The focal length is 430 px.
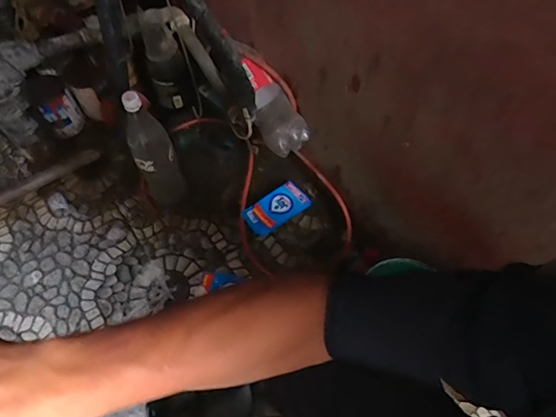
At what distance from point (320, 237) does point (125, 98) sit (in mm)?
495

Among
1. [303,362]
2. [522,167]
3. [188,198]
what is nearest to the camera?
[303,362]

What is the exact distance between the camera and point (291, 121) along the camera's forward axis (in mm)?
855

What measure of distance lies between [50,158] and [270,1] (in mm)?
674

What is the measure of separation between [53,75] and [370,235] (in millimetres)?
869

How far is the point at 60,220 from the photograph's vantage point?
3.332ft

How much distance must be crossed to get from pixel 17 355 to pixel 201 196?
80.1 centimetres

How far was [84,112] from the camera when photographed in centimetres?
112.5

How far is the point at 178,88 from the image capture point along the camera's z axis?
1.065 meters

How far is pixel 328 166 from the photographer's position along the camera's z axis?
927mm

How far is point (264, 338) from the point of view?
1.100 ft

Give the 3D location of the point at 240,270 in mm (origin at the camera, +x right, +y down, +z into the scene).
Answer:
(-82, 135, 942)

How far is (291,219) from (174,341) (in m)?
0.720

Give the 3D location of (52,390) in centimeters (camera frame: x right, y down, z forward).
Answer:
(-13.4, 10.8, 25.5)

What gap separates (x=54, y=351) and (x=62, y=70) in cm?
99.6

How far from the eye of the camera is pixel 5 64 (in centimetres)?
85.4

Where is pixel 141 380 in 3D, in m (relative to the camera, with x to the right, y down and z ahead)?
(-0.090, 0.113, 0.283)

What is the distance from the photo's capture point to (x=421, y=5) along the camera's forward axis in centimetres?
46.4

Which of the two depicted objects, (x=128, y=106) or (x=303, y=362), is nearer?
(x=303, y=362)

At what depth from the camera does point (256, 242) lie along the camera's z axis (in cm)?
95.6

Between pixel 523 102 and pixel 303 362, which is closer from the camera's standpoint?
pixel 303 362

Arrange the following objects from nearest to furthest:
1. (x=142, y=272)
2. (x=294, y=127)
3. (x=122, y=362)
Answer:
(x=122, y=362)
(x=294, y=127)
(x=142, y=272)

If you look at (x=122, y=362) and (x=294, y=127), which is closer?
(x=122, y=362)
